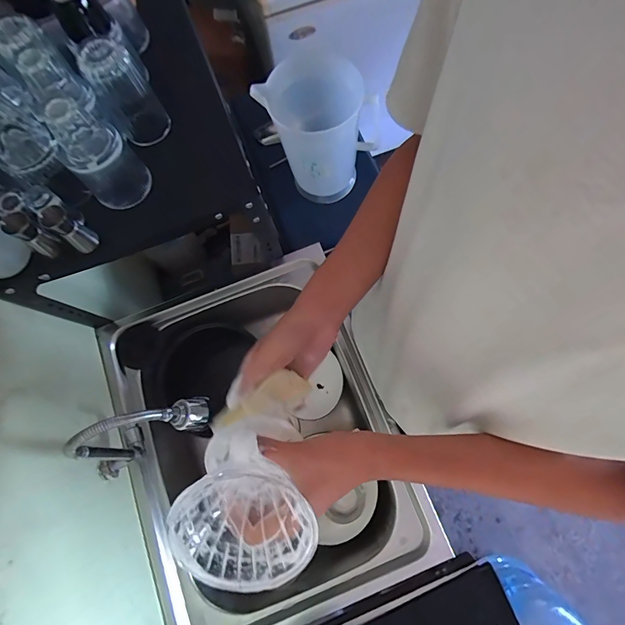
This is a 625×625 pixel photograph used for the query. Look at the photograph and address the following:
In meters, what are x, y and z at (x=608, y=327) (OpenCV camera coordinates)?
(0.155, 0.008, 0.196)

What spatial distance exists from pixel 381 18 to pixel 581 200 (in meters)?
1.110

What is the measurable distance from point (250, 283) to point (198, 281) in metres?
0.502

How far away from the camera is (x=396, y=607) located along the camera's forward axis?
0.629 m

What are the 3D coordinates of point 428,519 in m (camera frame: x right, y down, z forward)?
(0.207, 0.367, 0.682)

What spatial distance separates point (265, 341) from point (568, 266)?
291 mm

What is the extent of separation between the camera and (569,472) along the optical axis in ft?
1.109

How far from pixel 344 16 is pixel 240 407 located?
1077 mm

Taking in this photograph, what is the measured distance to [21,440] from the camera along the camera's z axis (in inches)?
20.98

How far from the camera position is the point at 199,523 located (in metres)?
0.331

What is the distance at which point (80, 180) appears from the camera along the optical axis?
0.595 m

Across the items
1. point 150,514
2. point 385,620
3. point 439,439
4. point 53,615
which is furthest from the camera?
point 150,514

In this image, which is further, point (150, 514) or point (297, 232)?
point (297, 232)

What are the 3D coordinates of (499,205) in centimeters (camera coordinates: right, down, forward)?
(11.3, -6.5, 23.0)

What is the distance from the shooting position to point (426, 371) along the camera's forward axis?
1.332ft

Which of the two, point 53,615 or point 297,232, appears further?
point 297,232

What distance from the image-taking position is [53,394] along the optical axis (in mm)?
614

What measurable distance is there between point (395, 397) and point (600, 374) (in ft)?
0.944

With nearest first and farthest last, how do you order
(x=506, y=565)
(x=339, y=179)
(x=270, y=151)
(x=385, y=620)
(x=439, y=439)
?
(x=439, y=439) → (x=385, y=620) → (x=339, y=179) → (x=270, y=151) → (x=506, y=565)

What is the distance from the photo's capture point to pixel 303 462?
0.344 metres

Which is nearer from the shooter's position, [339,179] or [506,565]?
[339,179]

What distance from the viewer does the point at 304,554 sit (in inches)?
12.39
